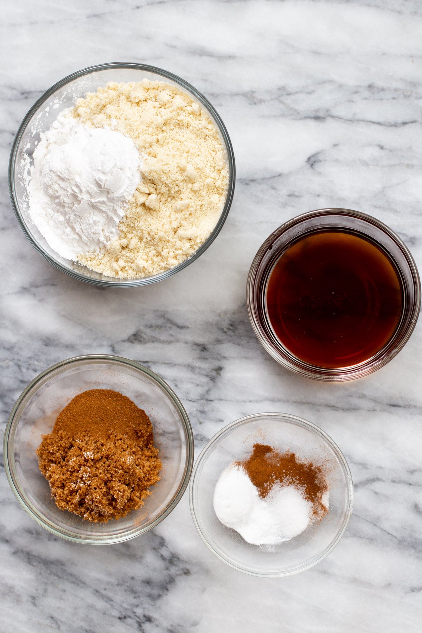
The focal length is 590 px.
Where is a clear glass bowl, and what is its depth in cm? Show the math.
Position in the image: (45, 122)
Opposite edges: (60, 268), (128, 63)
Size in pixels = √((128 − 60)² + (268 − 63)²) = 216 px
Real size ≈ 13.9 cm
Distance = focal length × real size ÷ size in pixels = 590 × 13.9 ÷ 216 = 38.0 cm
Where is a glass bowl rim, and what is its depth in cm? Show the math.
Position in the image: (164, 75)
Opposite edges: (10, 197), (232, 149)
Size in pixels = √((232 − 10)² + (197 − 149)²) = 227 px
Real size ≈ 14.3 cm
Distance = focal length × real size ÷ size in pixels = 590 × 14.3 ÷ 227 = 37.2 cm
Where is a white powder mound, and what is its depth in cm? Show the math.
Position in the image: (81, 185)
Opposite edges: (68, 258), (91, 128)
Size in pixels = √((91 − 68)² + (258 − 128)²) = 132 px
Real size ≈ 8.1 cm
Distance = focal length × real size ÷ size in pixels = 590 × 8.1 ÷ 132 = 36.2 cm
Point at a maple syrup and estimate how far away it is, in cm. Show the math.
Position in the image: (333, 299)
Opposite edges: (289, 351), (380, 247)
Size in pixels = √((380 − 289)² + (351 − 247)²) = 138 px
Real size ≈ 8.9 cm
Distance = focal length × real size ÷ size in pixels = 590 × 8.9 ÷ 138 = 38.1 cm
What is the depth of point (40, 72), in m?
0.404
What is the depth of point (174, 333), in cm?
40.5
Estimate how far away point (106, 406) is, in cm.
37.5
